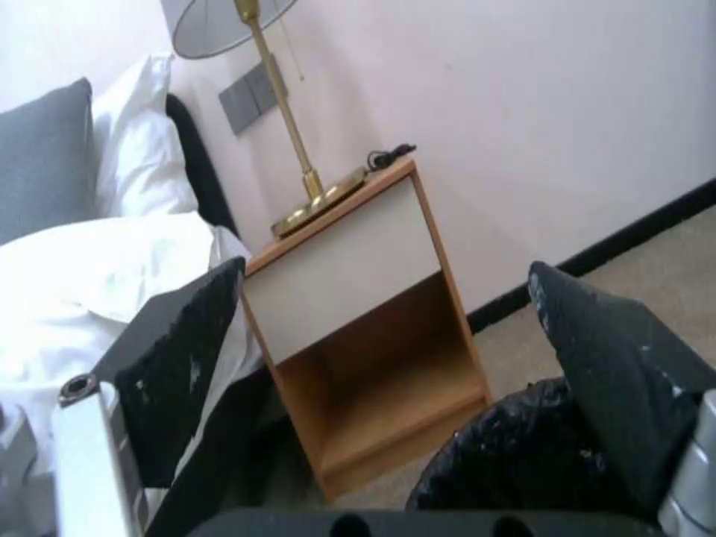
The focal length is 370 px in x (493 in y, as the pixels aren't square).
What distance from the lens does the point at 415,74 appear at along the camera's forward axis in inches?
36.33

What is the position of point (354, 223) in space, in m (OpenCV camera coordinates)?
(-0.010, -0.066, 0.660)

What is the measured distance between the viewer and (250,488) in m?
0.981

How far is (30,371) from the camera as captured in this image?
0.339 m

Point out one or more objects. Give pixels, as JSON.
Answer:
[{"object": "black bag", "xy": [514, 456]}]

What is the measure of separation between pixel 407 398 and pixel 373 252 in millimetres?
296

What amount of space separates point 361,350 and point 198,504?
55.5cm

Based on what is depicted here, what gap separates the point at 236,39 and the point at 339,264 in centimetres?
45.7

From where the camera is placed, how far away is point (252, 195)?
3.296 ft

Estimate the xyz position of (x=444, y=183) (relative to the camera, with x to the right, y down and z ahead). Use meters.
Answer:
(0.222, -0.175, 0.968)

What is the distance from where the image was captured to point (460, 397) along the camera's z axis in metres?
0.737

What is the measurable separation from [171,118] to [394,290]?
2.204 feet

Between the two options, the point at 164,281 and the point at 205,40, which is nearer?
the point at 164,281

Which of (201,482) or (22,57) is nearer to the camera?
(201,482)

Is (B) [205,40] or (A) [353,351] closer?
(B) [205,40]

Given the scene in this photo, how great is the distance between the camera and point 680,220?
932 millimetres

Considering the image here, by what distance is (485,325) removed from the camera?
1021mm

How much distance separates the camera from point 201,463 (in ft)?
1.955
